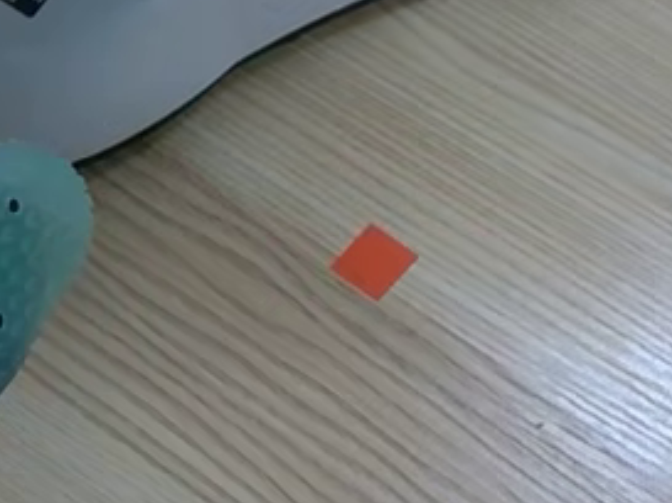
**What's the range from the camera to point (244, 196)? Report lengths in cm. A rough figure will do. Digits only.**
31

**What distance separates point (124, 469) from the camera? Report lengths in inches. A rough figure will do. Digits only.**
11

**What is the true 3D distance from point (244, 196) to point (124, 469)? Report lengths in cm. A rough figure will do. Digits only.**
9

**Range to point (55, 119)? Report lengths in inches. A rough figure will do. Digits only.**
11

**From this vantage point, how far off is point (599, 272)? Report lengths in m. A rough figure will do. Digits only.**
0.30

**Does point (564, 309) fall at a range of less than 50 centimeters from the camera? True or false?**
true

